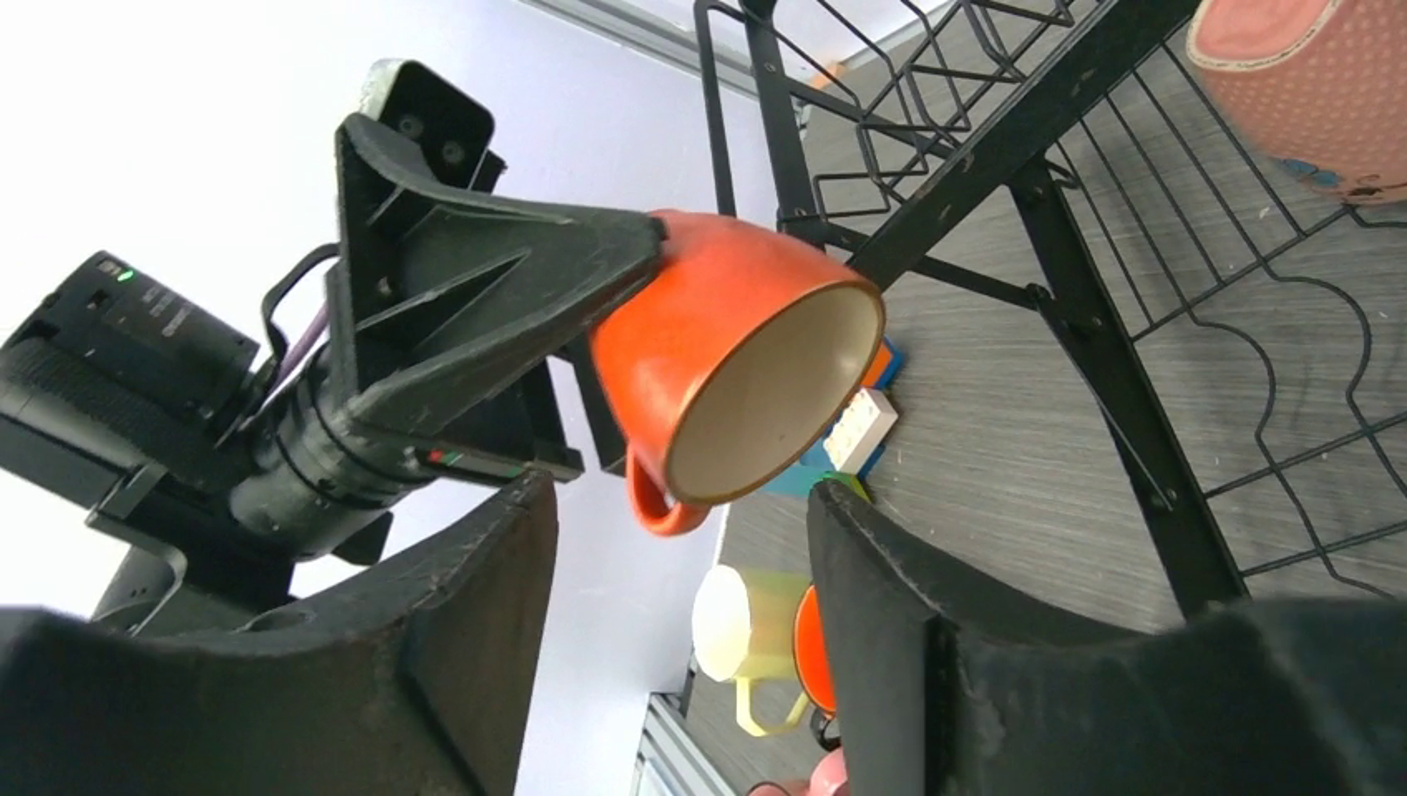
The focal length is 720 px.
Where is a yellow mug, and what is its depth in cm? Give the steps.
Pixel: (749, 597)
Endpoints: (750, 571), (750, 733)
Size in pixels = 733 − 571 = 162 px
Real size ≈ 11.1 cm
Depth = focal length × real size / size in pixels = 720 × 11.1 / 162 = 49.3 cm
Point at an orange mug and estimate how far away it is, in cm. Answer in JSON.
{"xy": [735, 349], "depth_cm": 13.9}
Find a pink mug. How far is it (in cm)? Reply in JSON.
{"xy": [1296, 58], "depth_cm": 23.6}
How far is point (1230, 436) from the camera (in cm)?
32.9
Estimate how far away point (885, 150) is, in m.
0.640
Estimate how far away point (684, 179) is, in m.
0.812
